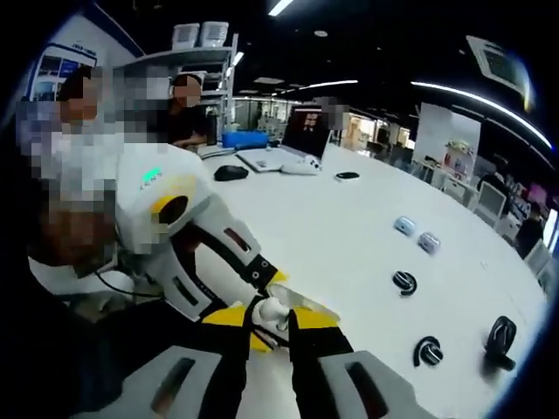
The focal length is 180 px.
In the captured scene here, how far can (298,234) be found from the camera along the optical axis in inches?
11.67

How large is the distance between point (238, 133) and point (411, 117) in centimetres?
536.5

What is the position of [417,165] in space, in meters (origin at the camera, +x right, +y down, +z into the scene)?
(3.128, -1.206, 2.959)

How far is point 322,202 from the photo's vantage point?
0.405 metres

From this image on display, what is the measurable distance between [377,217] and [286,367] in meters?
0.354

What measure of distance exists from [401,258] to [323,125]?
551 millimetres

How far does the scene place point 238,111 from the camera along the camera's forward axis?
491.5 cm

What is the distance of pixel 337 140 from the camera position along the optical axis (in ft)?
16.615

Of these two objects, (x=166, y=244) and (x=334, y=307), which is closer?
(x=166, y=244)

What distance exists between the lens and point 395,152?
3.993 meters

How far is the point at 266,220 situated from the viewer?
32.8 cm

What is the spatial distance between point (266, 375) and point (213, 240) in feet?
0.407

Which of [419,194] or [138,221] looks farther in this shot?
[419,194]

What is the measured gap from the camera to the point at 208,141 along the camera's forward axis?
3.637 ft

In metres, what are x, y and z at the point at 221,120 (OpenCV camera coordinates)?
(-0.599, -1.169, 1.869)

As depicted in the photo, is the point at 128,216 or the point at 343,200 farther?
the point at 343,200

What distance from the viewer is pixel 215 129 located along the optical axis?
1.083 m

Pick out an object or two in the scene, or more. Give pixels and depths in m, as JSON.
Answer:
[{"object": "laptop", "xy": [293, 144], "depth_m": 0.786}, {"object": "earbud", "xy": [269, 310], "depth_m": 0.122}, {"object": "long white tabletop", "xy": [349, 218], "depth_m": 0.353}]
